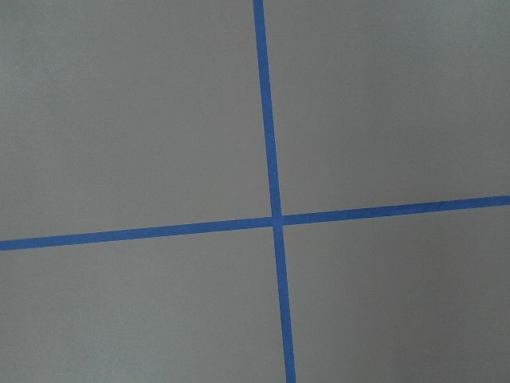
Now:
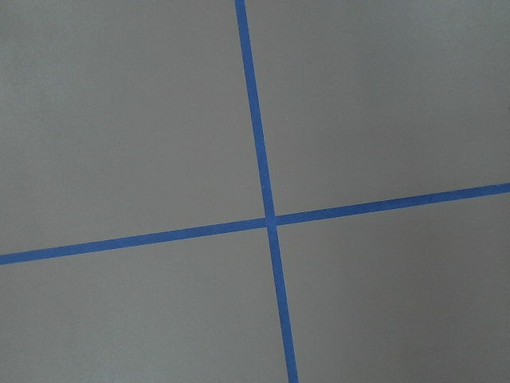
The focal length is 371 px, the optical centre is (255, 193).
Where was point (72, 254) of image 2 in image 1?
[73, 243]
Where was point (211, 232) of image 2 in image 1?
[216, 229]
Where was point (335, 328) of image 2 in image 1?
[336, 331]
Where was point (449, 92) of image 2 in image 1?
[466, 98]
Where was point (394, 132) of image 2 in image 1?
[408, 136]
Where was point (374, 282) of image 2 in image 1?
[378, 287]
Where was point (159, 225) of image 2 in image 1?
[164, 219]
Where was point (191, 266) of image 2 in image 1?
[194, 262]
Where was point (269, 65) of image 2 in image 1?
[284, 60]
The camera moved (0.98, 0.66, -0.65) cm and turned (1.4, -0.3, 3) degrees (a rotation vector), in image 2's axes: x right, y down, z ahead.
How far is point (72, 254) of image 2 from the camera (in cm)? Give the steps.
In image 1: (73, 243)
Lens distortion: small
Corrected for the turn = (73, 243) rotated by (-1.4, 0.3, -3) degrees = (78, 262)
Parallax in y = 262 − 254 = 8 px, too small to triangulate
Depth ≈ 38.0 cm
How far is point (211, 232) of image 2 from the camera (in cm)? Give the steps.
In image 1: (216, 229)
Lens distortion: small
Corrected for the turn = (216, 229) rotated by (-1.4, 0.3, -3) degrees = (220, 240)
Parallax in x = 220 − 211 = 9 px, too small to triangulate
Depth ≈ 38.0 cm
